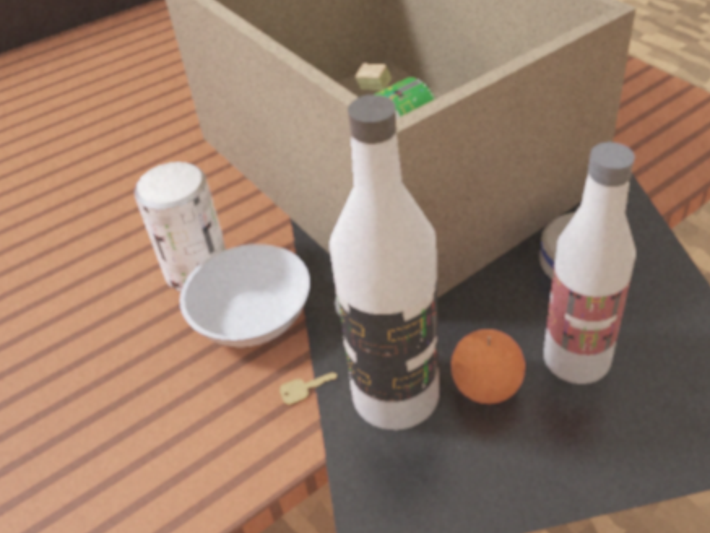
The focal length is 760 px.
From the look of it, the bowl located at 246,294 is seventy-eight centimetres from the camera.
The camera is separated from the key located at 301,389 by sixty-nine centimetres.
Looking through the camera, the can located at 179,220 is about seventy-two centimetres away.
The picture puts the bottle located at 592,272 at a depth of fifty-seven centimetres.
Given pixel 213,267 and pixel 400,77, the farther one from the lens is pixel 400,77.
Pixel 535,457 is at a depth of sixty-three centimetres.
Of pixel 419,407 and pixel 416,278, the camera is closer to pixel 416,278.
